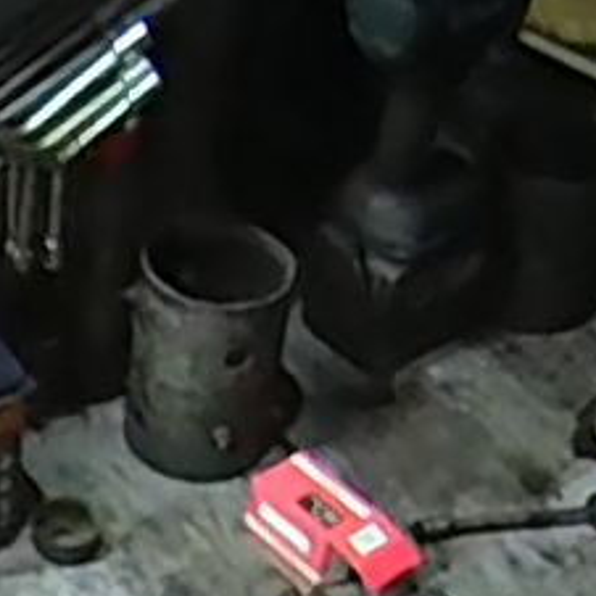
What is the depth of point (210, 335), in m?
0.918
